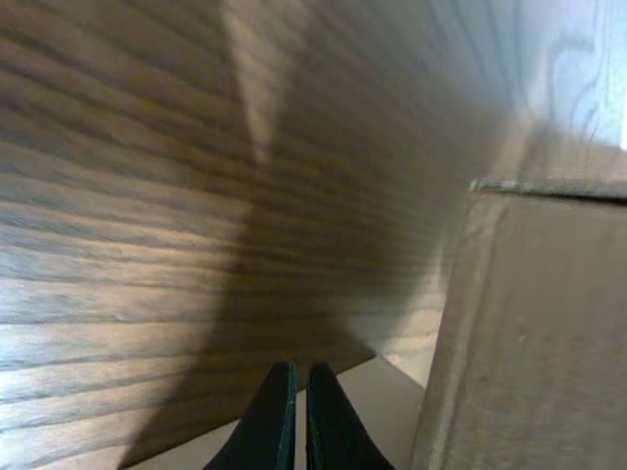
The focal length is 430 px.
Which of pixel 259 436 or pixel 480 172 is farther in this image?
pixel 480 172

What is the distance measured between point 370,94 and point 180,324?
0.101 m

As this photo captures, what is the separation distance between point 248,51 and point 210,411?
134 millimetres

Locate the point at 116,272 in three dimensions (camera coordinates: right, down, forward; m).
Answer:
(-0.049, 0.009, 0.105)

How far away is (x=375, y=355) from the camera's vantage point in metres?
0.292

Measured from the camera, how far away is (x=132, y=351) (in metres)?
0.121

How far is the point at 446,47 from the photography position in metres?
0.174

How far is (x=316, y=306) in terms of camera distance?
19.4 centimetres

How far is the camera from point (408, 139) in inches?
7.36

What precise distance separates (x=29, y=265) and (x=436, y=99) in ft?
0.550

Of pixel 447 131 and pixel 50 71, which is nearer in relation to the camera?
pixel 50 71

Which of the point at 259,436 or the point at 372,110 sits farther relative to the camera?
the point at 372,110

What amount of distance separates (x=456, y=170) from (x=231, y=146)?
0.170 m

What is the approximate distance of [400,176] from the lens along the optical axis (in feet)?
0.647

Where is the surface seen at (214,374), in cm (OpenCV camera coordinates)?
(-3.7, 5.2, 15.7)

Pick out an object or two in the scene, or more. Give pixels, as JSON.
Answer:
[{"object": "cardboard wall", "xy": [584, 341]}]

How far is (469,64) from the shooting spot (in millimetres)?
198

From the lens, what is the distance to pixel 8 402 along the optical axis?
98mm
